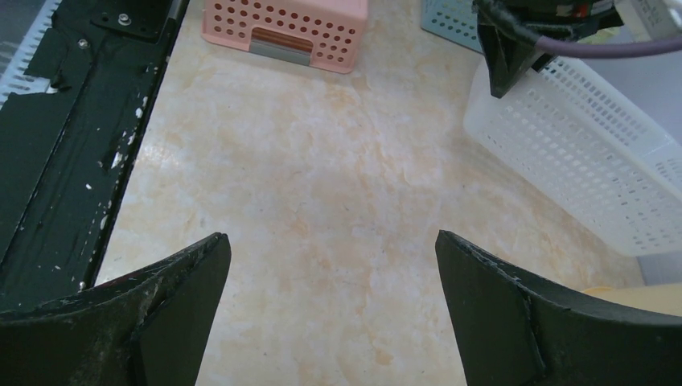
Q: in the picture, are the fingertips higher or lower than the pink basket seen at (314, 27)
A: lower
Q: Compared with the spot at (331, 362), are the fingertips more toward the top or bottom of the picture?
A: top
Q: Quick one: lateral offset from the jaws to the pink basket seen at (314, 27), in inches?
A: 1.1 left
